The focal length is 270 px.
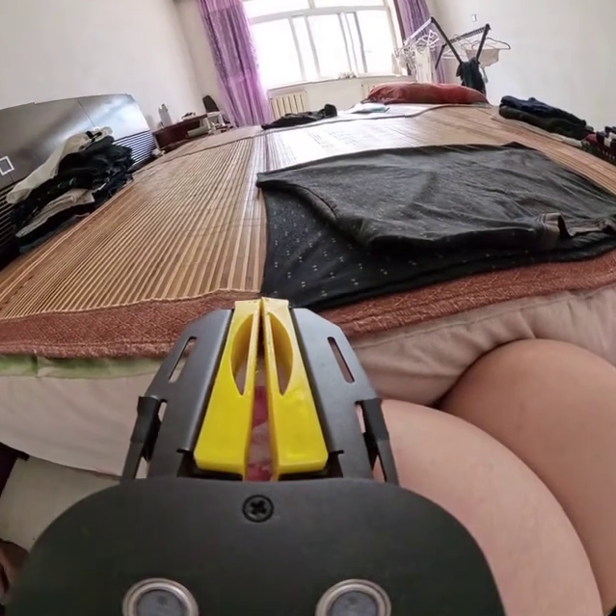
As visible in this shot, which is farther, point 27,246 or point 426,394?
point 27,246

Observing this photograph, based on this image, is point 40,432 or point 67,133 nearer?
point 40,432

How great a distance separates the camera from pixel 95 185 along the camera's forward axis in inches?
32.46

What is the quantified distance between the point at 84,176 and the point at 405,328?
121.9cm

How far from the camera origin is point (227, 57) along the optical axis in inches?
129.59

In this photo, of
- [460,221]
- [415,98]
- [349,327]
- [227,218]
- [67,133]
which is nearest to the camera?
[349,327]

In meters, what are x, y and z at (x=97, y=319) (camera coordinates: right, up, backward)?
(-0.288, -0.018, -0.300)

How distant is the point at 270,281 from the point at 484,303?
0.236 meters

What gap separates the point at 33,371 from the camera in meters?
0.253

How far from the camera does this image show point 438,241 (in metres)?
0.290

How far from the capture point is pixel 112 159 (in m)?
0.908

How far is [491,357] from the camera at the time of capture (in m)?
0.251

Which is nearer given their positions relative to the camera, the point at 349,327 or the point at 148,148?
the point at 349,327

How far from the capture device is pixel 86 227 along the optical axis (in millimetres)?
672

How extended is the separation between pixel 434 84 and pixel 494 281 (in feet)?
7.886

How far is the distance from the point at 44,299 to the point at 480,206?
80.3 centimetres

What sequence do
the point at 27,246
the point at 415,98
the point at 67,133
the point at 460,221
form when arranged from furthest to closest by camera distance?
the point at 415,98 → the point at 67,133 → the point at 27,246 → the point at 460,221

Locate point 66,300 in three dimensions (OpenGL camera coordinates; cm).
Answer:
(-41.1, 1.1, -34.5)

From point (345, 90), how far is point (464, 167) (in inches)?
195.30

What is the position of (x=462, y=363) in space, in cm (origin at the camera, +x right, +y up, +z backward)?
(16.4, -5.8, -26.3)

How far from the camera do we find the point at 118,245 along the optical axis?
1.618ft

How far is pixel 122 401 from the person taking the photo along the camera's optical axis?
0.838ft

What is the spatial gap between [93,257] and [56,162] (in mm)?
800
